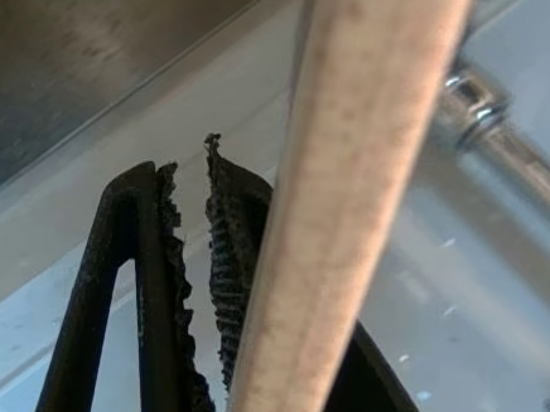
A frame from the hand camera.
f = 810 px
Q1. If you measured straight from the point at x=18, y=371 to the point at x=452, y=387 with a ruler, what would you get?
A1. 25.4 centimeters

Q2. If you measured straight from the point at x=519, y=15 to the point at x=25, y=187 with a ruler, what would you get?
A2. 33.3 centimeters

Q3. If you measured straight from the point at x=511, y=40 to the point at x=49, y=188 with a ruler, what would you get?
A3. 30.8 centimeters

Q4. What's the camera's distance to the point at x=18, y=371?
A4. 48.1 centimeters

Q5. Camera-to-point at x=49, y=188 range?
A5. 43.1 centimeters

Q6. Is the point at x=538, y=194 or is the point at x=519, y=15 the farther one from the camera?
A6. The point at x=519, y=15

